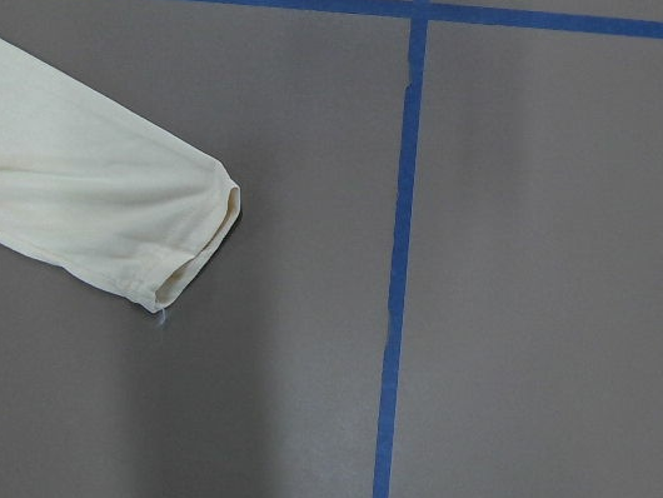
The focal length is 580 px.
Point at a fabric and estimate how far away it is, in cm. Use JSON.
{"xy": [70, 180], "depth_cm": 34.3}
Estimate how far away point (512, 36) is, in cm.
34.6
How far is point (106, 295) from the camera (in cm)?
35.1
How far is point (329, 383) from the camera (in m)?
0.355
